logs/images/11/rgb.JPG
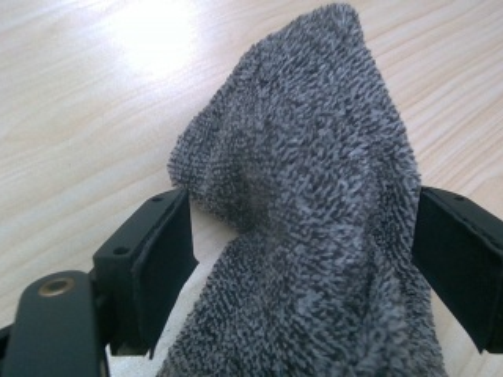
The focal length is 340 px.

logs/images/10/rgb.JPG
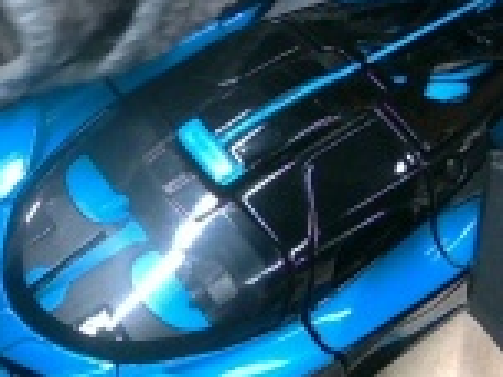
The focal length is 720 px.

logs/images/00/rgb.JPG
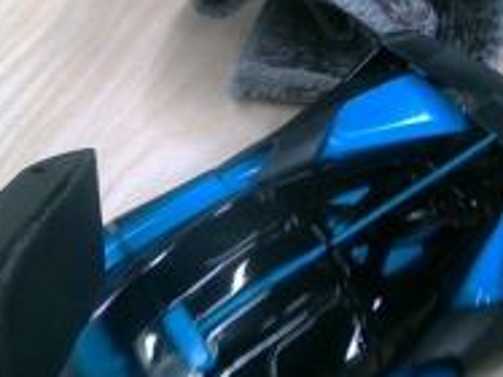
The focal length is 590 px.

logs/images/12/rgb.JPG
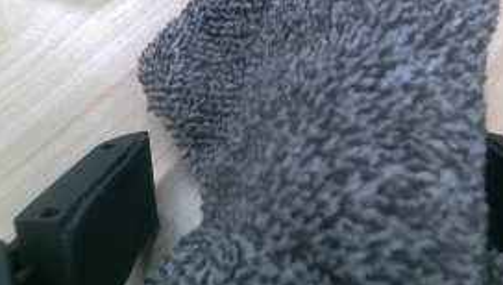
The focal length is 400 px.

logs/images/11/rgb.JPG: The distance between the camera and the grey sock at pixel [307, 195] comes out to 0.09m.
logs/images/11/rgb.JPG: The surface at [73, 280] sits 0.07m from the camera.
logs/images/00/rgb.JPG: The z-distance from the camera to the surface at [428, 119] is 0.12m.
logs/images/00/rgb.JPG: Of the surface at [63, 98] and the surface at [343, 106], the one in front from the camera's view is the surface at [343, 106].
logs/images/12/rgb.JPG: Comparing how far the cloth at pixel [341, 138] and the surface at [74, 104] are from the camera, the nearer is the cloth at pixel [341, 138].
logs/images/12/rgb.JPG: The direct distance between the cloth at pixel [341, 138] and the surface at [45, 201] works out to 0.05m.
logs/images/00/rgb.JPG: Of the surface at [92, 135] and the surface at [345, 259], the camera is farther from the surface at [92, 135].
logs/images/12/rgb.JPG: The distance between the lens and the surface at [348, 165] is 0.05m.
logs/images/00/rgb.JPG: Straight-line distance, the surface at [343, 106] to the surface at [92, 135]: 0.07m.
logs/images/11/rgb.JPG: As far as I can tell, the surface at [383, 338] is 0.07m from the camera.
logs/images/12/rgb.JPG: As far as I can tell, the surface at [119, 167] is 0.08m from the camera.
